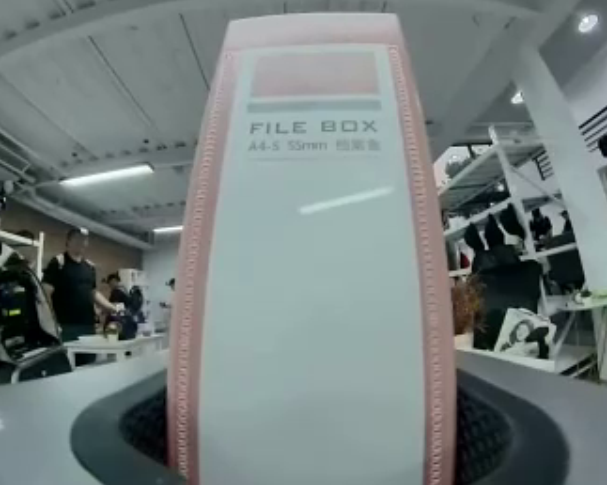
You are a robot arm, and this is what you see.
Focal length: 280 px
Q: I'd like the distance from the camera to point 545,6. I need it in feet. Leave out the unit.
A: 4.2
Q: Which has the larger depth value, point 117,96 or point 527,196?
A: point 117,96
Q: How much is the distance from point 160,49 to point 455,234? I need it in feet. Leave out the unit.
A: 10.5
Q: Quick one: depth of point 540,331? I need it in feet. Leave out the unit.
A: 3.8
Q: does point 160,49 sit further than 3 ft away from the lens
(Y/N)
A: Y
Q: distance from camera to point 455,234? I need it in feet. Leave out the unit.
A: 9.1
